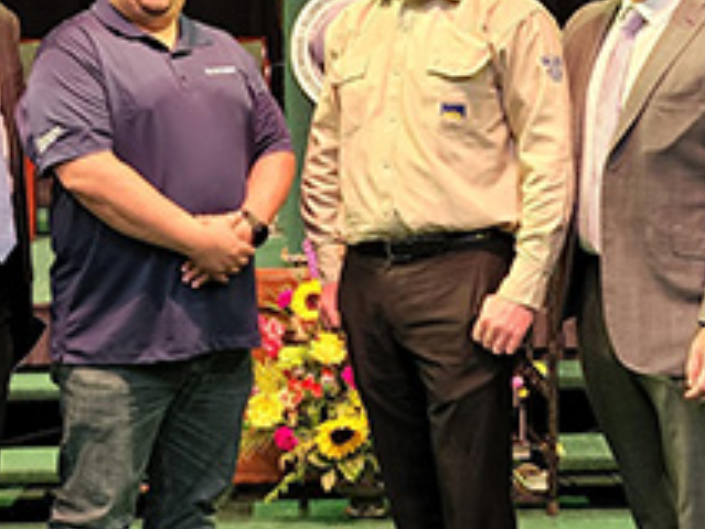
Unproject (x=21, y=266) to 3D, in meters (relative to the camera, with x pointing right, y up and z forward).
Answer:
(-0.61, 0.00, 2.87)

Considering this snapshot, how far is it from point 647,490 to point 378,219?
64cm

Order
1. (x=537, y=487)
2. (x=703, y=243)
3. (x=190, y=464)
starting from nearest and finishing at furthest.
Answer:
(x=703, y=243) < (x=190, y=464) < (x=537, y=487)

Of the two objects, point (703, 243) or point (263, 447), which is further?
point (263, 447)

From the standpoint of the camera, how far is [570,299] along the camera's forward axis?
8.79 ft

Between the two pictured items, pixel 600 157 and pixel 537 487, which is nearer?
pixel 600 157

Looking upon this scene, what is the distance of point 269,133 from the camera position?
2.84 meters

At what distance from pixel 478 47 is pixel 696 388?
649 mm

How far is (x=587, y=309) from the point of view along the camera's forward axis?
2618 mm

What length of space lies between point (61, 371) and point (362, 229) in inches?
22.9

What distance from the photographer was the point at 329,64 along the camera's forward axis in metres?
2.75

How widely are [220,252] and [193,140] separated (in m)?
0.20

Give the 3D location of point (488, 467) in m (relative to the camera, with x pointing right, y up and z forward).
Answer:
(0.22, -0.34, 2.62)

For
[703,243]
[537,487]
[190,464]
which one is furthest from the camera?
[537,487]

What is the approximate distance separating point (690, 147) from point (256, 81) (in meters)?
0.83

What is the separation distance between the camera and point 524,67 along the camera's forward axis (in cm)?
254

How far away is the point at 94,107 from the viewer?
259 centimetres

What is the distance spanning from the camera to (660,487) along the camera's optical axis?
2648 mm

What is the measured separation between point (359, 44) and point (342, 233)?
0.32 m

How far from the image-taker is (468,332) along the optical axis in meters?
2.57

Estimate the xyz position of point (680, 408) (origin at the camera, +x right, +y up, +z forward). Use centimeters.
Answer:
(51, -22, 245)

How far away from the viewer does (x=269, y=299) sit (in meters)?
4.50
